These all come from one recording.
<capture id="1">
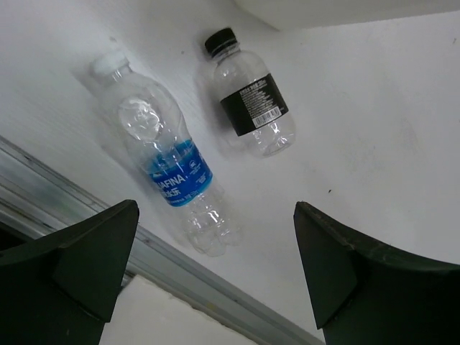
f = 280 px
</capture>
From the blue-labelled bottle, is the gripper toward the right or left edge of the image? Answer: right
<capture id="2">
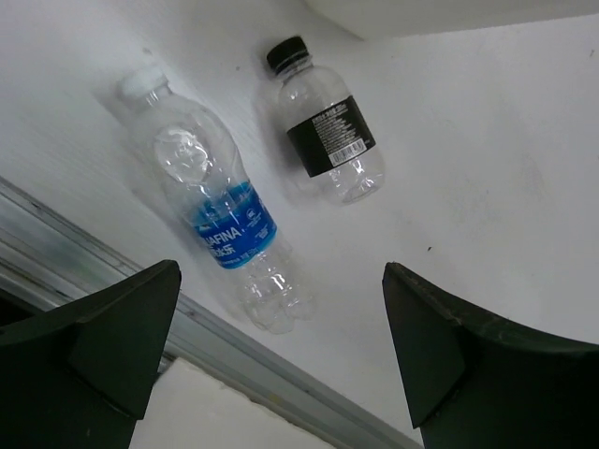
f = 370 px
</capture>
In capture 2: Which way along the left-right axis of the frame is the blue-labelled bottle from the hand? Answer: left
